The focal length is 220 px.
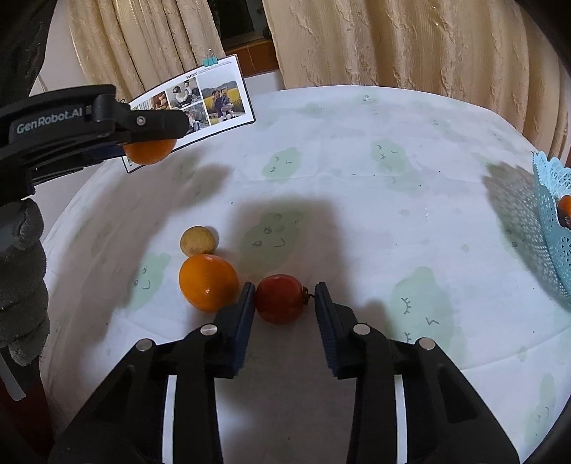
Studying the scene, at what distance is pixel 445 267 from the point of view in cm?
12.0

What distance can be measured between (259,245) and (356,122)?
0.802 ft

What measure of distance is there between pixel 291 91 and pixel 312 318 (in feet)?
1.424

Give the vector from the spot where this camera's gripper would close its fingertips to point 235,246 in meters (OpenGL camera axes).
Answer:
(-0.039, 0.027, -0.045)

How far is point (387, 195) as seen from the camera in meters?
0.176

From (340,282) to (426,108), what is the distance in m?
0.393

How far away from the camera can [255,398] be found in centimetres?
9.7

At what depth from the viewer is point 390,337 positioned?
4.09 inches

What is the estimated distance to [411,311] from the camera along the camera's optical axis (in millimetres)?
110

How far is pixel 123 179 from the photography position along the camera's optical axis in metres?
0.362

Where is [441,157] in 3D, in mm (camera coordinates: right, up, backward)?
(188, 91, -198)

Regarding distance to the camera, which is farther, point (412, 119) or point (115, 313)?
point (412, 119)

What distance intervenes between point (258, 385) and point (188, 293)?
0.070m

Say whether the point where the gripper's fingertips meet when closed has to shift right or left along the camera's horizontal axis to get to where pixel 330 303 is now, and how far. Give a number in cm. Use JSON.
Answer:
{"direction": "right", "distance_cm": 2.1}

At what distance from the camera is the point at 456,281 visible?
111 mm

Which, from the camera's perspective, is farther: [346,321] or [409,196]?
[409,196]

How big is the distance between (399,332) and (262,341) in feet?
0.266

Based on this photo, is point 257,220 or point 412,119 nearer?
point 257,220

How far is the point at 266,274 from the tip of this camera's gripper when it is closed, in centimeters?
2.6

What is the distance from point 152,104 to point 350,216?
41.7cm

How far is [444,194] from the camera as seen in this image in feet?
0.530

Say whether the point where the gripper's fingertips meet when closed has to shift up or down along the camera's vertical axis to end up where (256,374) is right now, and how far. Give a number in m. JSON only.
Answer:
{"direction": "down", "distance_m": 0.044}

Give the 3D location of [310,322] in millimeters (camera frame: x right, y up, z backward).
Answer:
(16, -53, -122)

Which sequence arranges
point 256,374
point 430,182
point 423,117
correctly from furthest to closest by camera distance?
point 423,117
point 430,182
point 256,374

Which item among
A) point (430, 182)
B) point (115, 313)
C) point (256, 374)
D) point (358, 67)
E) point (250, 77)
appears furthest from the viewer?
point (250, 77)

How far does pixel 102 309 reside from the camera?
0.155m

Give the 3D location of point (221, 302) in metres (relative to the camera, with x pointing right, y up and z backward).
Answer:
(-0.037, -0.041, -0.124)
